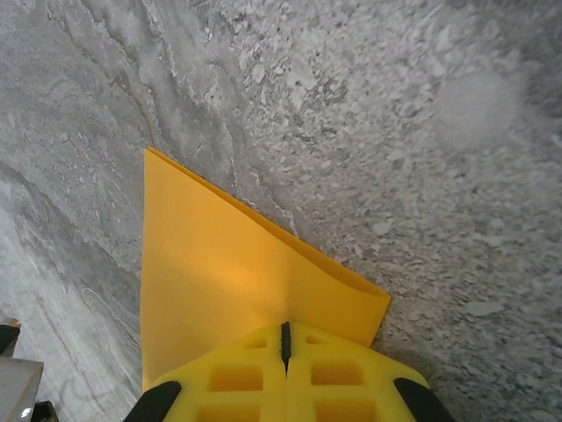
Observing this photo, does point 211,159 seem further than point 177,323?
No

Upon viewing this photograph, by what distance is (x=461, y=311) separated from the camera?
0.064 meters

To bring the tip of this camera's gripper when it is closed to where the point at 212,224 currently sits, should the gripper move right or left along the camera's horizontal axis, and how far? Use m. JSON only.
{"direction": "left", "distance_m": 0.022}

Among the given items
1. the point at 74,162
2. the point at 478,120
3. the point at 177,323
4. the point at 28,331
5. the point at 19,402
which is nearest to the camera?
the point at 478,120

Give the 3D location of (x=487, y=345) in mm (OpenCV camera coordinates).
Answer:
(38, 25, 62)

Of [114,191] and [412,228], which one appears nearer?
[412,228]

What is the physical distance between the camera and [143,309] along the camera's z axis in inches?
5.98

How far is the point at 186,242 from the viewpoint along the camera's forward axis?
11.6cm

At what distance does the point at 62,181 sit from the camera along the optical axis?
183 millimetres

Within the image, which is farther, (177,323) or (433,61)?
(177,323)

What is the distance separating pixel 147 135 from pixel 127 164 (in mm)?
21

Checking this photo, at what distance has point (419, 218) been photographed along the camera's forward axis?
0.065 metres

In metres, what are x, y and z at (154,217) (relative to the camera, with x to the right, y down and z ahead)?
(-0.048, 0.002, 0.127)

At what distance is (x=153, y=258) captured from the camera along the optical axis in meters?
0.135

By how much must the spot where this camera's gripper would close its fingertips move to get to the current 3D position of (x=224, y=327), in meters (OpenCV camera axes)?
(-0.020, 0.003, 0.021)

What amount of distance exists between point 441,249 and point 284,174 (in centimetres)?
3.8

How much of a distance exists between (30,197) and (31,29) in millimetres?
117

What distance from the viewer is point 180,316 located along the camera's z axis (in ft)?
0.431

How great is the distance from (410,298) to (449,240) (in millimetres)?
15

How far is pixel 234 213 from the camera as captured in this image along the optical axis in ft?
0.317

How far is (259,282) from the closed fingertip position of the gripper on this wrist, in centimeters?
1.7

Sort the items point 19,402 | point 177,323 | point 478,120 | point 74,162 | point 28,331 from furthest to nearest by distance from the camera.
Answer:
point 28,331 → point 74,162 → point 177,323 → point 19,402 → point 478,120

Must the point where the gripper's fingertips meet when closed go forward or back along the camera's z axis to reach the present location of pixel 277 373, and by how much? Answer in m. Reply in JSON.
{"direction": "back", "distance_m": 0.027}

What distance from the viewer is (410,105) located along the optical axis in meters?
0.061

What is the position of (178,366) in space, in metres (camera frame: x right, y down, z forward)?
(-0.043, 0.064, 0.141)

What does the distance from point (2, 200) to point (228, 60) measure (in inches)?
11.89
